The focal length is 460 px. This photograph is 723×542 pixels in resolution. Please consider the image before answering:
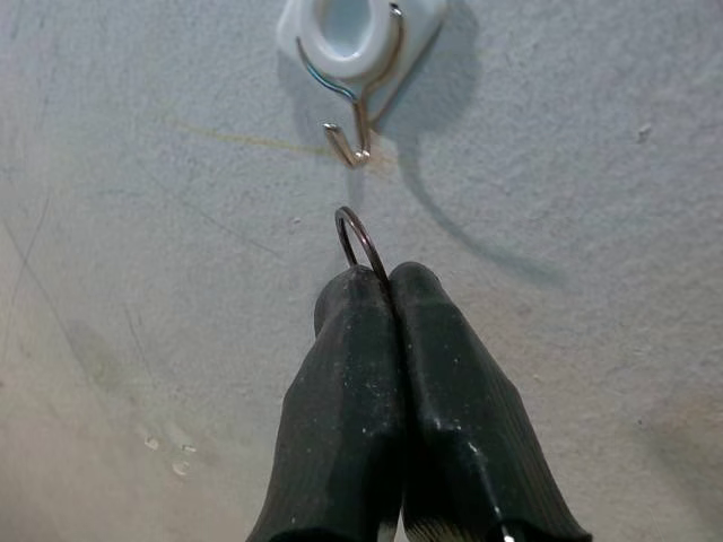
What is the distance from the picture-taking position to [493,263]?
5.47 inches

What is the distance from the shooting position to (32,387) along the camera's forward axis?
370 millimetres

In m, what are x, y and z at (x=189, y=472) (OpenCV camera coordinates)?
(-0.107, 0.130, 0.284)

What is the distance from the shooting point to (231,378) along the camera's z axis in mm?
225

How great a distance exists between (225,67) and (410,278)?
0.112 m

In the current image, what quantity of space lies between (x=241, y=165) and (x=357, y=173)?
51 mm

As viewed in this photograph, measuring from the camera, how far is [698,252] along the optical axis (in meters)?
0.111

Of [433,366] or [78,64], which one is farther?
[78,64]

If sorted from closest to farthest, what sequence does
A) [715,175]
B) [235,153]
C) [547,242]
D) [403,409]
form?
[403,409]
[715,175]
[547,242]
[235,153]

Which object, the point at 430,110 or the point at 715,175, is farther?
the point at 430,110

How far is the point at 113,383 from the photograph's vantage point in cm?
29.1

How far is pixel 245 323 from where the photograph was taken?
0.671ft

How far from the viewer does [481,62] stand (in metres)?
0.120

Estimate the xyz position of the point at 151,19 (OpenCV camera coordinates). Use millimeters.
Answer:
(-77, -91, 169)

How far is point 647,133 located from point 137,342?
256 millimetres

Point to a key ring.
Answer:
(362, 235)

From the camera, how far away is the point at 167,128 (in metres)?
0.185

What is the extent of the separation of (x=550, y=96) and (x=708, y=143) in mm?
36
